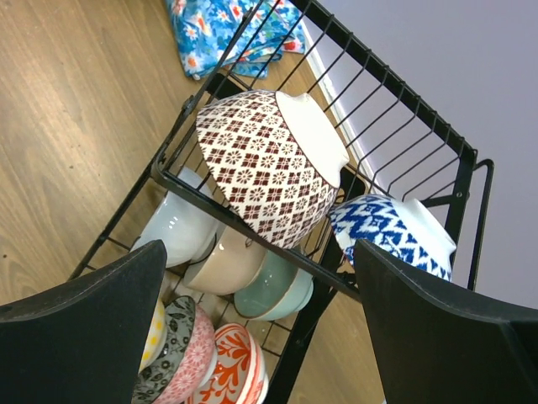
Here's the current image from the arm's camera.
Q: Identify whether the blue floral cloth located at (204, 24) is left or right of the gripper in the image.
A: Left
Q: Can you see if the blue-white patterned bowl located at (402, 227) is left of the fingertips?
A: No
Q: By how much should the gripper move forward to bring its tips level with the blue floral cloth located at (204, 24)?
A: 41.7 cm
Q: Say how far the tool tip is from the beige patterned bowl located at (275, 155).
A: 5.9 cm
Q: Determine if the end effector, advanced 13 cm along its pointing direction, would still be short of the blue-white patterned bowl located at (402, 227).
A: No
